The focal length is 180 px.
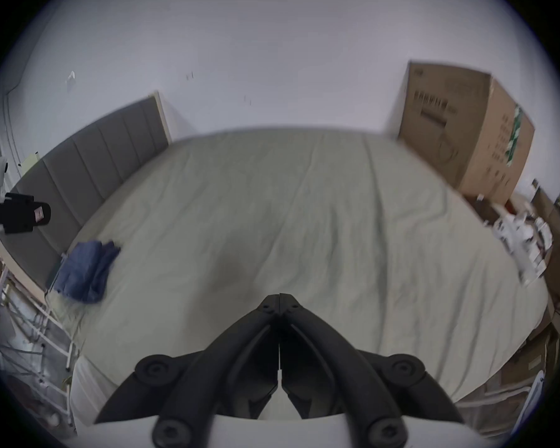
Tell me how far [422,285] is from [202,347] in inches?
15.44

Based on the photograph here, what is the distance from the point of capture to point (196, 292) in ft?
0.90

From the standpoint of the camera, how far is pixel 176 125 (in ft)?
3.06

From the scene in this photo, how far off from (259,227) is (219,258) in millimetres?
107

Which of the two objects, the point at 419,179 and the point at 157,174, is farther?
the point at 157,174

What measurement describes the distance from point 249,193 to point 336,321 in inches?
14.40

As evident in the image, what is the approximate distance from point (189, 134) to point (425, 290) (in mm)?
1344

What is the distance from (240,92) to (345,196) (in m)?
0.85

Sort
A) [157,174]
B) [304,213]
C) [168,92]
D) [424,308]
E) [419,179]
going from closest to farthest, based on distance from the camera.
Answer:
[424,308] → [304,213] → [419,179] → [157,174] → [168,92]

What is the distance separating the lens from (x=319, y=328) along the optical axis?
0.230 feet

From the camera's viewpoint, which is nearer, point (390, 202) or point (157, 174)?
point (390, 202)

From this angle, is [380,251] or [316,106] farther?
[316,106]

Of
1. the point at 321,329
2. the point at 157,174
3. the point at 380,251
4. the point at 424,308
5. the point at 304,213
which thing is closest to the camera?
the point at 321,329

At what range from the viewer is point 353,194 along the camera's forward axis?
44.3 cm

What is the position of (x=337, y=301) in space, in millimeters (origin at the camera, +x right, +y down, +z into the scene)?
(91, 122, 255)

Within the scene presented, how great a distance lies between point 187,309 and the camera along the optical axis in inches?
9.80

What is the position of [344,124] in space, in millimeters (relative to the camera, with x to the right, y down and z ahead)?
(376, -578, 889)

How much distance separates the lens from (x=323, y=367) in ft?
0.17

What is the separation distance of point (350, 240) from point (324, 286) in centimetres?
11.6

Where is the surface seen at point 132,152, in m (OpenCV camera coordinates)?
(-0.771, -0.375, 0.668)

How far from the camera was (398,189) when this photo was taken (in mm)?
459

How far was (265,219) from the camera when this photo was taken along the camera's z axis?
39.0 centimetres

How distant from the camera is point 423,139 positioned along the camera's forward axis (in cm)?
63.4
